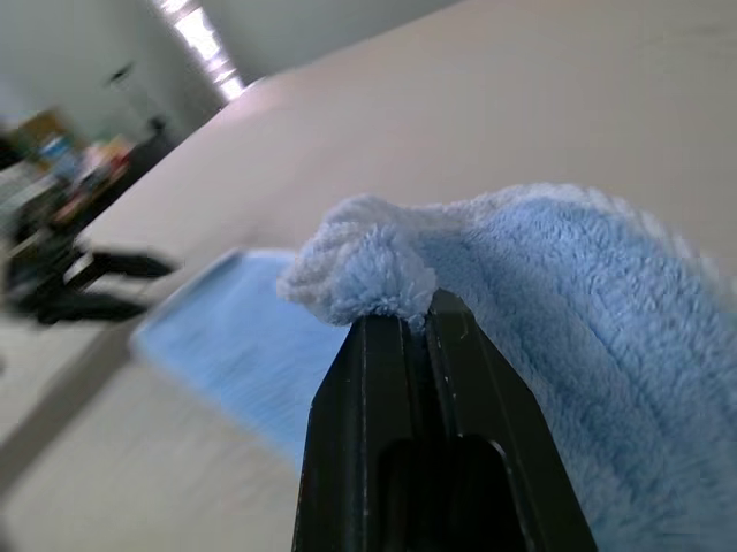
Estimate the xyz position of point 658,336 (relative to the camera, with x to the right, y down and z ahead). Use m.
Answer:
(0.056, 0.012, 0.085)

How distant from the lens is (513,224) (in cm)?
11.1

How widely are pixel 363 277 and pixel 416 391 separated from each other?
0.074 feet

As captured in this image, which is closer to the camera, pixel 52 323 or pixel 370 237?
pixel 370 237

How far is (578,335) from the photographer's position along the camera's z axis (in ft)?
0.31

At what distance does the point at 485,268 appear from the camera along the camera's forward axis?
112mm

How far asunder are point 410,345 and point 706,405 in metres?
0.05

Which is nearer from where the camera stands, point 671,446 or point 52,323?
point 671,446

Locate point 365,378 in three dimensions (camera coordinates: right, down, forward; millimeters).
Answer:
(0, 15, 65)

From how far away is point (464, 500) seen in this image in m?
0.06

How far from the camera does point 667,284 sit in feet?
0.29

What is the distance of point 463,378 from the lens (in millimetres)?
65

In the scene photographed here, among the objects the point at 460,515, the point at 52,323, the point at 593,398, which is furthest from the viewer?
the point at 52,323

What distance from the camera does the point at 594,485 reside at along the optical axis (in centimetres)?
7.7

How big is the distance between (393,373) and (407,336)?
1.1 cm

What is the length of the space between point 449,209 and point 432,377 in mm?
64

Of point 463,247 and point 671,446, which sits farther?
point 463,247

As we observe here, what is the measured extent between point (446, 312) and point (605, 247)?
4.5cm

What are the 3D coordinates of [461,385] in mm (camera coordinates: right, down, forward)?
(14, 16, 64)

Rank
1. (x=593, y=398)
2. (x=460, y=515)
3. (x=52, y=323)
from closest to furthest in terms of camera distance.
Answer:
(x=460, y=515) → (x=593, y=398) → (x=52, y=323)

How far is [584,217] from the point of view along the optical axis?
101 millimetres

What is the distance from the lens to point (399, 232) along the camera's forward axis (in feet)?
0.29

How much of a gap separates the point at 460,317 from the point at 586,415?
0.03 meters
